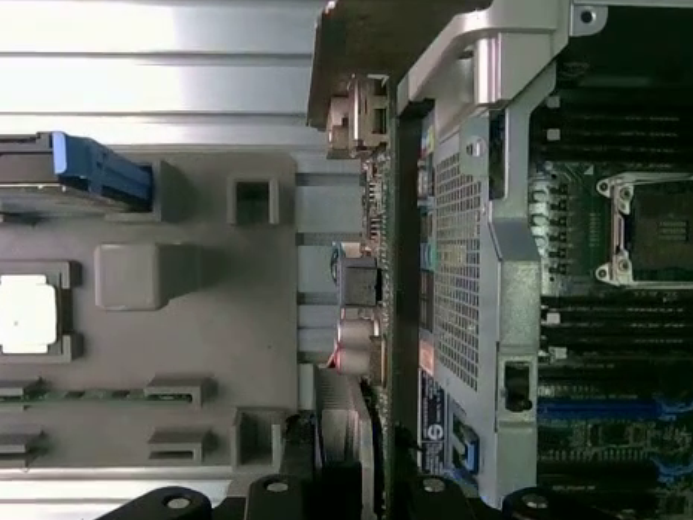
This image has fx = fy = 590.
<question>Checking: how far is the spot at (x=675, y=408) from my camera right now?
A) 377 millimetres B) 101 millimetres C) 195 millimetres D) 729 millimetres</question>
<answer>A) 377 millimetres</answer>
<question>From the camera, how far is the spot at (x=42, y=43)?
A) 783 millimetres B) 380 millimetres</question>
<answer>B) 380 millimetres</answer>
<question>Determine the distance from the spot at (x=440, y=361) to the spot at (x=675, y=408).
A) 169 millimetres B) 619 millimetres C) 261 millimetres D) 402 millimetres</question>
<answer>A) 169 millimetres</answer>
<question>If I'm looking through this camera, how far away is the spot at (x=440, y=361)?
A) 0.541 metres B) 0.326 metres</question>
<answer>B) 0.326 metres</answer>
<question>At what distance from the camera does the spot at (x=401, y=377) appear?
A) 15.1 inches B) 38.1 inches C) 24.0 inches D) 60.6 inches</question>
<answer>A) 15.1 inches</answer>
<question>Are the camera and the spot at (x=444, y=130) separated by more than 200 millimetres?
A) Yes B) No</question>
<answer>A) Yes</answer>
